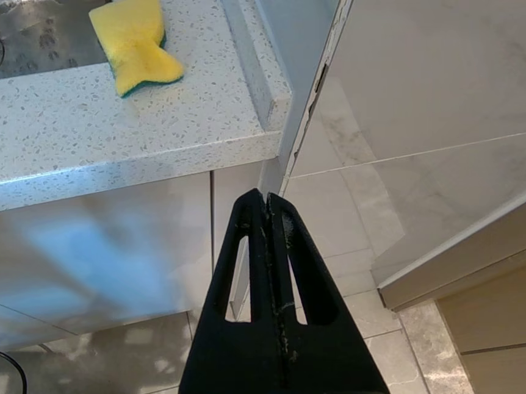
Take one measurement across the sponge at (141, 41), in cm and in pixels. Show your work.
Actual span: about 5.4 cm
Opposite edges: (106, 54), (164, 34)
Apparent span = sqrt((164 - 106)^2 + (54 - 34)^2) = 61 px
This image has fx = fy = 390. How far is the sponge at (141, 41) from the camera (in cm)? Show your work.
Distance from the camera = focal length * actual span / apparent span = 390 * 5.4 / 61 = 34.5 cm
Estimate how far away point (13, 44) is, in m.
0.61
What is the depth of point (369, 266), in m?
0.82
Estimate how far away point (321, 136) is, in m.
0.32
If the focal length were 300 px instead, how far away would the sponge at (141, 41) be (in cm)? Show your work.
Distance from the camera = focal length * actual span / apparent span = 300 * 5.4 / 61 = 26.6 cm
